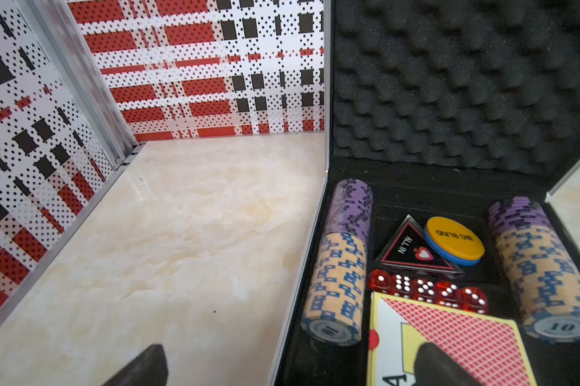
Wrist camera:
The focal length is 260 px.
### How far ahead of your fingertips is the lid located at x=493, y=79, counting only the way the gripper faces?
A. 13.6 in
B. 5.9 in
C. 9.0 in
D. 3.9 in
B

### As seen by the hand camera, should the hand move up or down to line up on the lid located at x=493, y=79?
A. down
B. up
B

### Estimate the left/right move needed to align the gripper with the lid located at x=493, y=79.
A. 6.1 in left
B. 6.1 in right
B

